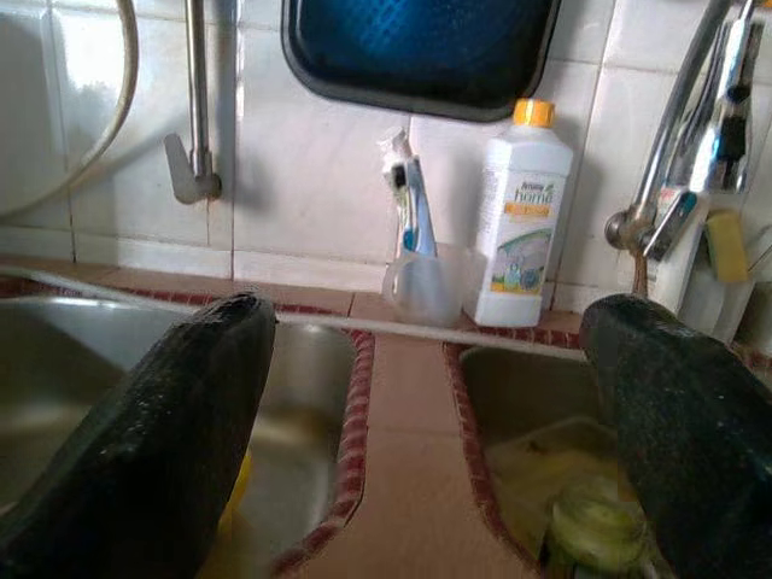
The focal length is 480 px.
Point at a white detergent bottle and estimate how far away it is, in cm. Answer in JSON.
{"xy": [526, 159], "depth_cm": 46.0}
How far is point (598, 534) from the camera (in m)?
0.30
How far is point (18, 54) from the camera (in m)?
0.51
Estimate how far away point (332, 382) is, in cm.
47.2
